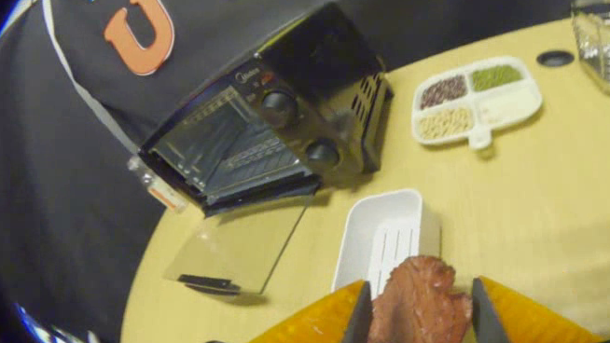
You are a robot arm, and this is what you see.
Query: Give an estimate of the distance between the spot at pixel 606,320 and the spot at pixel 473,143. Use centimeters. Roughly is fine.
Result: 23
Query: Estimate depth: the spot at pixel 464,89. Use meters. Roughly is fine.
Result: 0.34
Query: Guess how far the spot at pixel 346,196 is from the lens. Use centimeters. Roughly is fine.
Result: 36
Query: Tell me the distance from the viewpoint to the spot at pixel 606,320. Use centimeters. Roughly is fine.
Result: 9
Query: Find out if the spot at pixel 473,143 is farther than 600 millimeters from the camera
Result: no
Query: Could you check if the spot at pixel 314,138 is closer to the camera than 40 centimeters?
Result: yes
